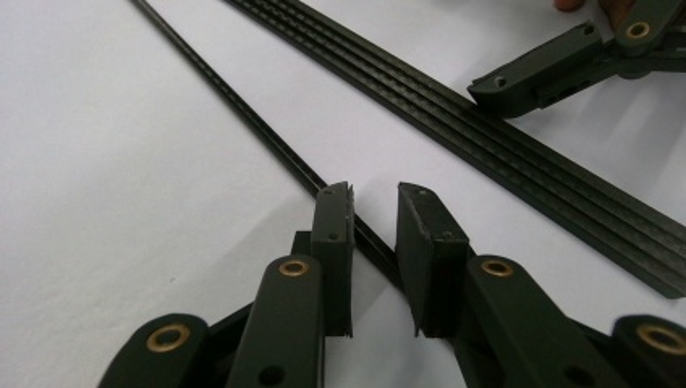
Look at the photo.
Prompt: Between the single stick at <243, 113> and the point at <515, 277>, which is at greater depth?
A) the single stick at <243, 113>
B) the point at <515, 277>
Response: A)

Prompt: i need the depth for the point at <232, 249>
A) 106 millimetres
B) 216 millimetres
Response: A)

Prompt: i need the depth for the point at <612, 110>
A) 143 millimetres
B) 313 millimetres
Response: A)

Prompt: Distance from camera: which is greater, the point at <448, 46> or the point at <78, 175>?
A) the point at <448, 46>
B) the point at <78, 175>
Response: A)

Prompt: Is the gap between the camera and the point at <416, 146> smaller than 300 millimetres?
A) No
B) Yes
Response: B)

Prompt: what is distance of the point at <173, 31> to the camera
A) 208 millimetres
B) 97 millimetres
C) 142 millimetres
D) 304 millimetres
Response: C)

